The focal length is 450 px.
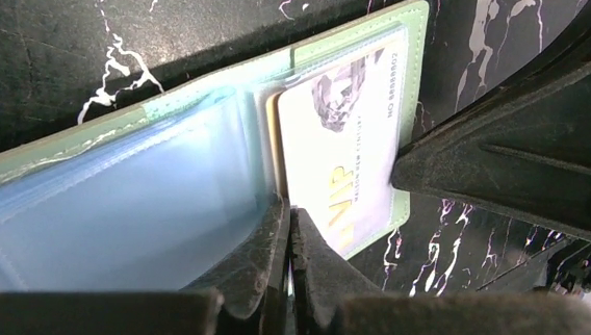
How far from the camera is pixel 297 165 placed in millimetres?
148

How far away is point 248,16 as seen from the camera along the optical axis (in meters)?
0.124

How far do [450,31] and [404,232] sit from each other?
9.7cm

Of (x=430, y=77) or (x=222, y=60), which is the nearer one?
(x=222, y=60)

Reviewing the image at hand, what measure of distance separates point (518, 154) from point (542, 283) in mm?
300

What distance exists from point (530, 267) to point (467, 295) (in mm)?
380

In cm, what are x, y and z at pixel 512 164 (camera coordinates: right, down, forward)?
(7.9, -0.1, 16.3)

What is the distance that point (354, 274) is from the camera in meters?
0.088

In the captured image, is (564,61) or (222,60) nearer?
(222,60)

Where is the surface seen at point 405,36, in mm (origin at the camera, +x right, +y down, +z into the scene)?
(38, -46, 156)

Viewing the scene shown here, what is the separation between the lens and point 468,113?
0.168 metres

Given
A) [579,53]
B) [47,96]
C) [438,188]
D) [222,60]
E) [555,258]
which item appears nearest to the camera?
[47,96]

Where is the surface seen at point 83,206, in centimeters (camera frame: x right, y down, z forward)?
(-5.4, 1.0, 11.5)

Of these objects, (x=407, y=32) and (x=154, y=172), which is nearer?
(x=154, y=172)

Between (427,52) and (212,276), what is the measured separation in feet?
0.425

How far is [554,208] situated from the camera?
0.534 feet

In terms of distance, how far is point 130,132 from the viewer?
11.5 cm

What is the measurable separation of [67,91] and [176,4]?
0.034m

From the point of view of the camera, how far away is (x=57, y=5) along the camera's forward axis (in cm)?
9.7

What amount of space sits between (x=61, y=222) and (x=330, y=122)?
0.084m

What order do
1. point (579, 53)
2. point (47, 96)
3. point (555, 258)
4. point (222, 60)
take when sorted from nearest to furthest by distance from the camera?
point (47, 96), point (222, 60), point (579, 53), point (555, 258)

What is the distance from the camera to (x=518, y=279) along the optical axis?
0.357 meters

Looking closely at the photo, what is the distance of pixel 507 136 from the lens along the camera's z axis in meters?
0.160
